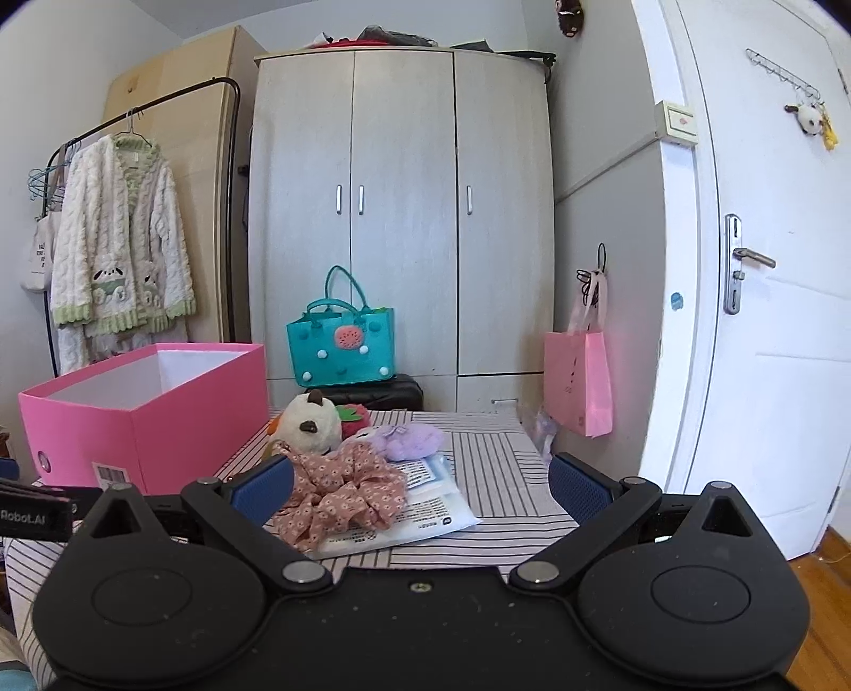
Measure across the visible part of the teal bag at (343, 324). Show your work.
Actual size ≈ 31.0 cm
Edges: (286, 329), (393, 320)
Apparent size = √((393 − 286)² + (329 − 320)²) = 107 px
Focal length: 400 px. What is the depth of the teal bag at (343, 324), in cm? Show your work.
Depth = focal length × actual size / apparent size = 400 × 31.0 / 107 = 115.9 cm
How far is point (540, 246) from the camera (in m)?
1.29
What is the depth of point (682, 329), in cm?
69.8
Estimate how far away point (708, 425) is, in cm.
73.3
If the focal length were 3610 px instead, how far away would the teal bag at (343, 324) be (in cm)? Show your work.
Depth = focal length × actual size / apparent size = 3610 × 31.0 / 107 = 1045.9 cm
